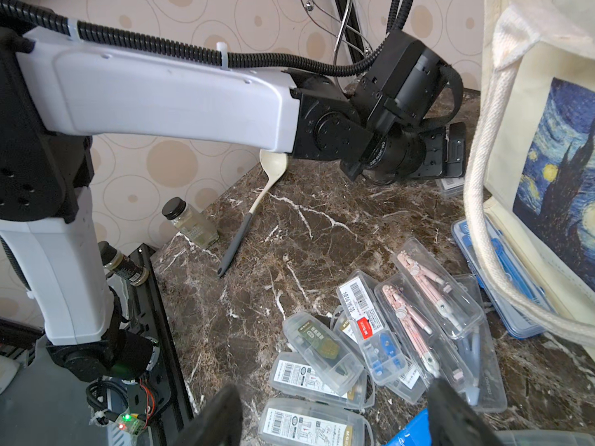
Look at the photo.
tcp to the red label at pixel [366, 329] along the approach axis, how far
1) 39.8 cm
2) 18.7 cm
2)
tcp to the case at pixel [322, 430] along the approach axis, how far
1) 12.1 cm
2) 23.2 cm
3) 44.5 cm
1)
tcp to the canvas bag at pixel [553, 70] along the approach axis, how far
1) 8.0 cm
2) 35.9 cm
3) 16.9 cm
3)
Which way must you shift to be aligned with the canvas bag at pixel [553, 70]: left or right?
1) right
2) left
1)
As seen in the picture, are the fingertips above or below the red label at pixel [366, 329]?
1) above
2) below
2)
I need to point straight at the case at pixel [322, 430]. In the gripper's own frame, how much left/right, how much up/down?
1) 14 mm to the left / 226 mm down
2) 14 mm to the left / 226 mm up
1)
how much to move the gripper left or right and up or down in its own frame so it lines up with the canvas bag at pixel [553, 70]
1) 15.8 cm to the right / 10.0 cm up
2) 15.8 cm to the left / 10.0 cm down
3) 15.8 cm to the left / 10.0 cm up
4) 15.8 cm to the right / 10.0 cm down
1)
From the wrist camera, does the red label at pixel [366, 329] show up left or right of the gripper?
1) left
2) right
2)
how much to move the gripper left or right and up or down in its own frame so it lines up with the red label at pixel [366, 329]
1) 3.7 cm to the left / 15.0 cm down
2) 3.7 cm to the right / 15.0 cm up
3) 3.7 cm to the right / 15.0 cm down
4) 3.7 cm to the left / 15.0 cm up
3)
